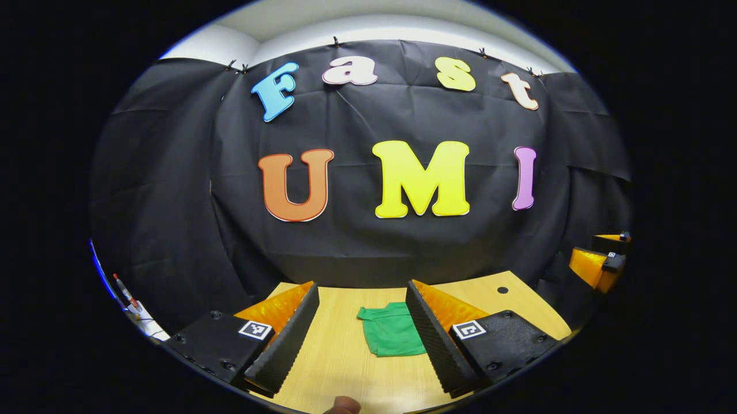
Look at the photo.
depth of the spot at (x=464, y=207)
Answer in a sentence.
The photo places the spot at (x=464, y=207) at a depth of 0.564 metres.
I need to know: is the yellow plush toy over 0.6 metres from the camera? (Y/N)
There isn't a yellow plush toy in this view.
